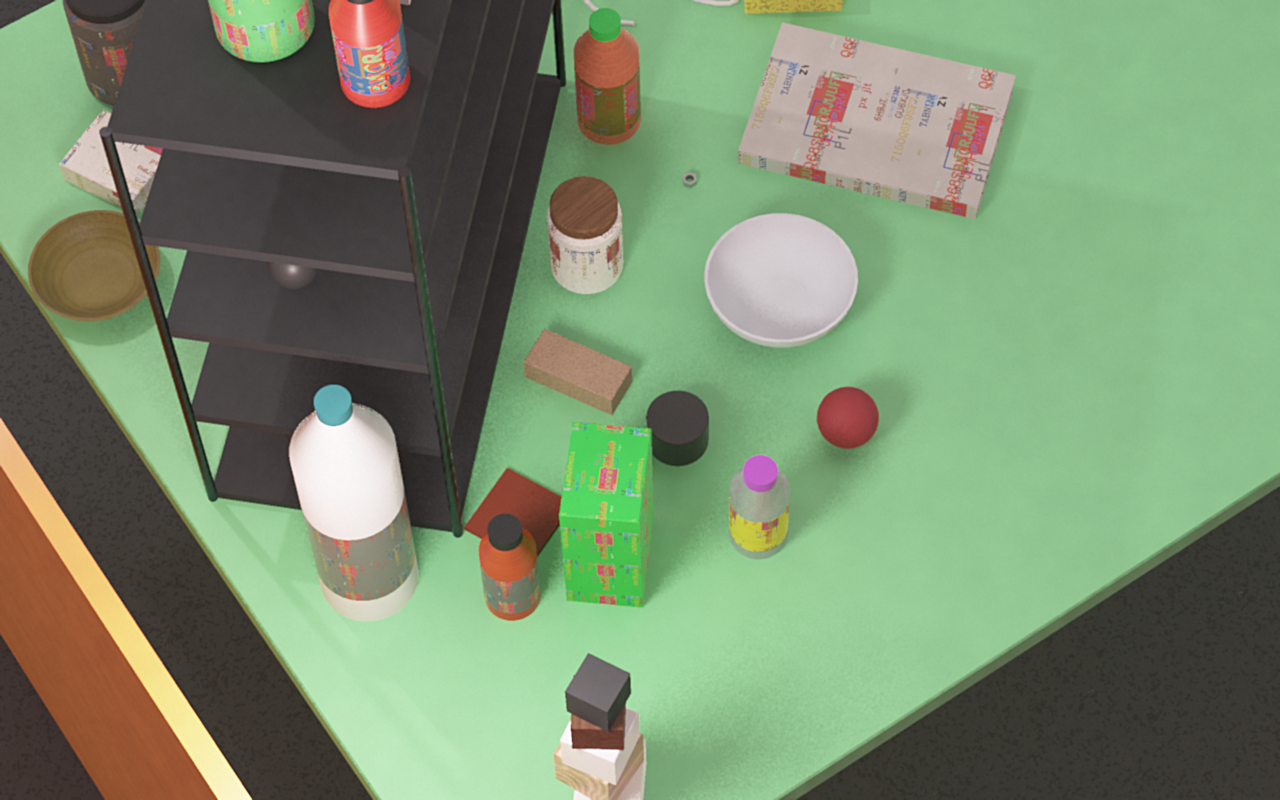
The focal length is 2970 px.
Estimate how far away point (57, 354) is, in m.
3.750
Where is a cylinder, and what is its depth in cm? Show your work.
Location: (678, 427)
Edge pixels: (677, 390), (677, 465)
Apparent size = 465 − 390 = 75 px
Real size ≈ 6.8 cm
Distance = focal length × real size / apparent size = 2970 × 6.8 / 75 = 269.3 cm
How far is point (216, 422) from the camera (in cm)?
257.4
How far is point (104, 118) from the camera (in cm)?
288.2
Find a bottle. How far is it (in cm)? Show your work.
Location: (607, 80)
Edge pixels: (575, 78), (639, 74)
Apparent size = √((639 − 575)² + (78 − 74)²) = 64 px
Real size ≈ 6.1 cm
Distance = focal length × real size / apparent size = 2970 × 6.1 / 64 = 283.1 cm
